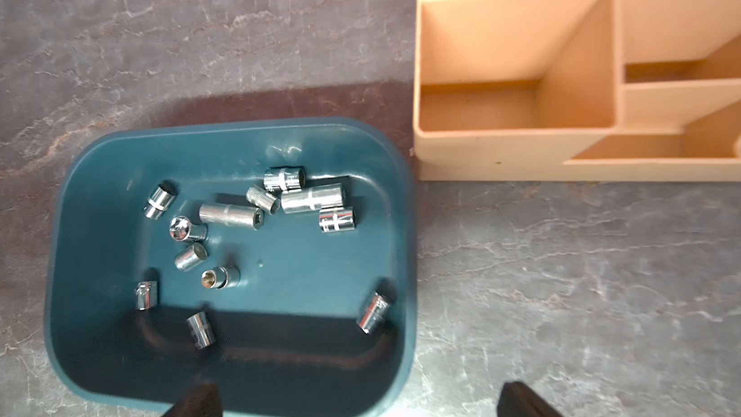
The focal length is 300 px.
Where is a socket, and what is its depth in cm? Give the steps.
Position in the image: (231, 215)
Opposite edges: (199, 212), (263, 219)
Span in the image = sqrt((263 - 199)^2 + (219 - 212)^2) = 64 px
Real span ≈ 5.2 cm
Depth = focal length * real span / span in the image = 300 * 5.2 / 64 = 24.4 cm
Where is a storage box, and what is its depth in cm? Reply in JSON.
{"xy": [62, 264], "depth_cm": 21.0}
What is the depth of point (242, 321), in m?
0.245
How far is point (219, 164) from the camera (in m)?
0.247
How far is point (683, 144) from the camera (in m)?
0.190
